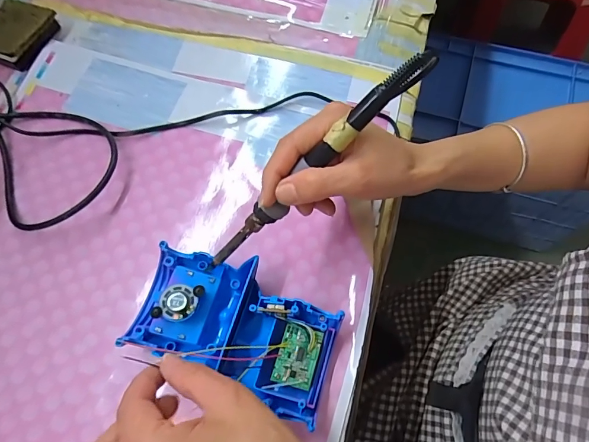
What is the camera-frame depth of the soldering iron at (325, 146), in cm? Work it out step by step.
Opposite edges: (213, 266), (430, 49)
Physical size parallel to the image plane ≈ 20.4 cm
Size in pixels = sqrt((430 - 213)^2 + (266 - 49)^2) = 307 px
Focal length ≈ 390 px
Depth = focal length * physical size / size in pixels = 390 * 20.4 / 307 = 25.9 cm
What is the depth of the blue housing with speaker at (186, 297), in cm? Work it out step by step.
Opposite edges: (116, 344), (256, 256)
Physical size parallel to the image plane ≈ 12.9 cm
Size in pixels = sqrt((256 - 116)^2 + (344 - 256)^2) = 165 px
Depth = focal length * physical size / size in pixels = 390 * 12.9 / 165 = 30.5 cm
